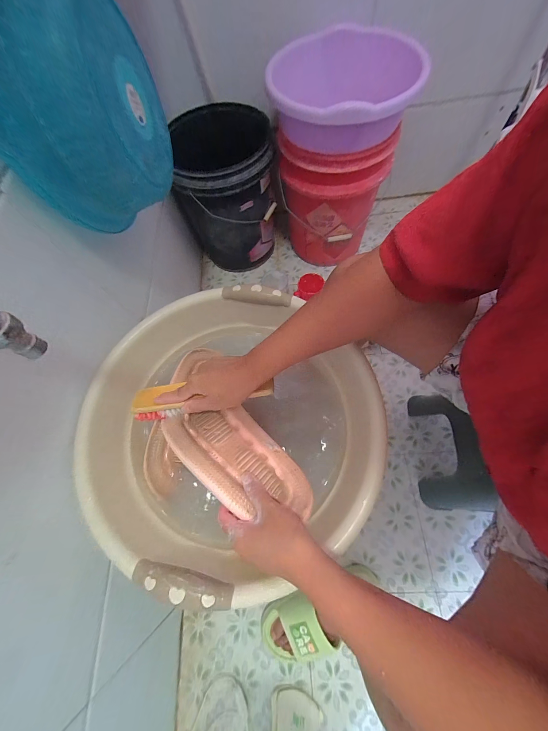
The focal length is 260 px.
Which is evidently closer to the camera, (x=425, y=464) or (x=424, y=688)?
(x=424, y=688)

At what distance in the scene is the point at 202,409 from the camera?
0.350 metres

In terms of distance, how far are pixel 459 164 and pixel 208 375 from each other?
125.2 centimetres

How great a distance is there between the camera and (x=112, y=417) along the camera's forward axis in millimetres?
408

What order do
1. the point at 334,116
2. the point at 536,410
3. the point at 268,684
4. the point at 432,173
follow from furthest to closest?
1. the point at 432,173
2. the point at 268,684
3. the point at 334,116
4. the point at 536,410

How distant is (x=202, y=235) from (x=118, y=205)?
0.521 m

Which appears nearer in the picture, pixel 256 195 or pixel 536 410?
pixel 536 410

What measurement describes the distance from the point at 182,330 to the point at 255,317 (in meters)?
0.132

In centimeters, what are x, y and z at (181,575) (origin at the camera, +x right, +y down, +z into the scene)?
(-10.4, 23.5, 28.8)

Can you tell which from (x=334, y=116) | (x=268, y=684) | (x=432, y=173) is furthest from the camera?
(x=432, y=173)

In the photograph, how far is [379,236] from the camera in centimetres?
98.8

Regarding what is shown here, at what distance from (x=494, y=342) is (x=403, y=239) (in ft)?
0.418

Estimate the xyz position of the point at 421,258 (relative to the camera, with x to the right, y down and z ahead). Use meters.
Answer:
(0.137, -0.099, 0.239)

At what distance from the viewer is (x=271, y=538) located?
0.847ft

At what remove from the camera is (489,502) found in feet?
2.035

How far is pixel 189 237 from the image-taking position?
88.2 cm

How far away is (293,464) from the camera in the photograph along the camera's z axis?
342 mm

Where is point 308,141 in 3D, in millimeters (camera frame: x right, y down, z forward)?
(79, -517, 594)

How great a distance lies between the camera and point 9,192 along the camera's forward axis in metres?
0.312

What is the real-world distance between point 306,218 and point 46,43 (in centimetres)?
65.0

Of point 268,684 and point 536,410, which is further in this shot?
point 268,684

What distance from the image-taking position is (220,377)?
0.322m

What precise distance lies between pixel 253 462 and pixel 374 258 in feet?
0.932
